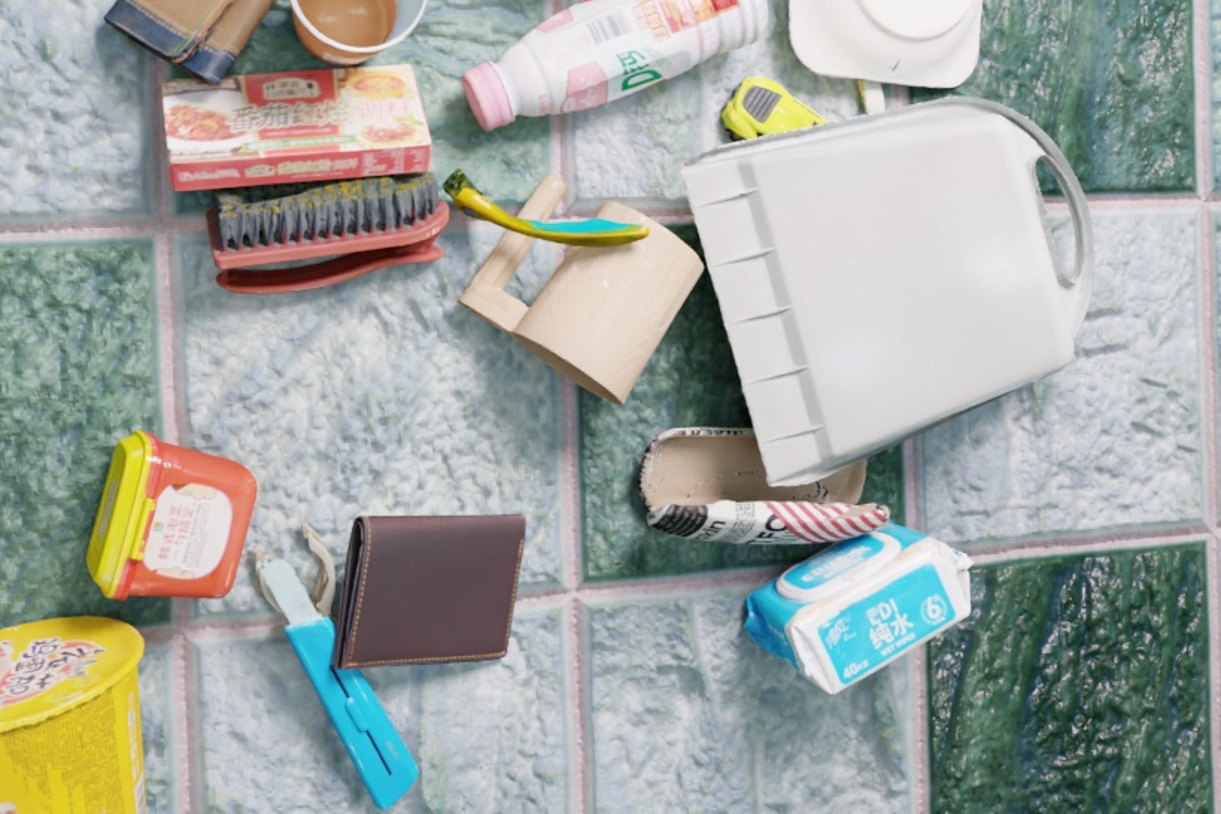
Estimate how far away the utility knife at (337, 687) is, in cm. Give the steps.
Opposite edges: (273, 560), (402, 796)
Physical size across the view ≈ 16.5 cm
Apparent size = √((402 − 273)² + (796 − 560)²) = 269 px
Focal length ≈ 1370 px
Depth = focal length × physical size ÷ apparent size = 1370 × 16.5 ÷ 269 = 84.0 cm
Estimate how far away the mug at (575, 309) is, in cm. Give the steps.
Opposite edges: (503, 234), (666, 334)
Physical size across the view ≈ 12.1 cm
Apparent size = √((666 − 503)² + (334 − 234)²) = 191 px
Depth = focal length × physical size ÷ apparent size = 1370 × 12.1 ÷ 191 = 86.8 cm
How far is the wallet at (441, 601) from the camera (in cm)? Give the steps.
Opposite edges: (337, 592), (516, 591)
Physical size across the view ≈ 11.1 cm
Apparent size = √((516 − 337)² + (592 − 591)²) = 179 px
Depth = focal length × physical size ÷ apparent size = 1370 × 11.1 ÷ 179 = 85.0 cm
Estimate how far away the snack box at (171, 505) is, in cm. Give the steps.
Opposite edges: (153, 435), (112, 599)
Physical size across the view ≈ 9.9 cm
Apparent size = √((153 − 112)² + (599 − 435)²) = 169 px
Depth = focal length × physical size ÷ apparent size = 1370 × 9.9 ÷ 169 = 80.3 cm
